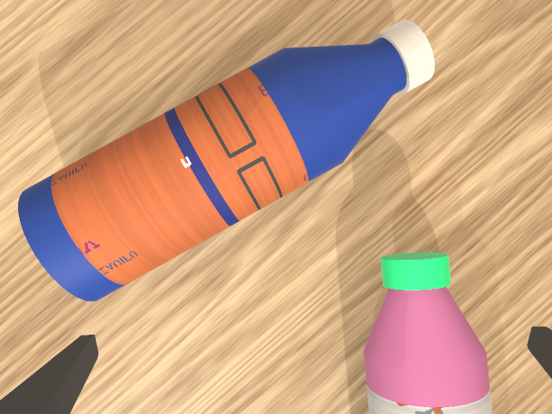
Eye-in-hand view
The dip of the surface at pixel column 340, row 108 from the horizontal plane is 32°.
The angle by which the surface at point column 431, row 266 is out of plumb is 81°.
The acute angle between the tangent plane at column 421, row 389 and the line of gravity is 68°.
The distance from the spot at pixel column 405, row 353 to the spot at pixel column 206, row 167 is 0.112 m.
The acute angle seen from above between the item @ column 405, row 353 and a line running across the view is 85°.
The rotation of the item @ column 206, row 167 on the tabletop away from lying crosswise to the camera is 29°.
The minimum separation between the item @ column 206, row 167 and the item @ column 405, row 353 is 0.048 m.
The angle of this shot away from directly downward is 2°.
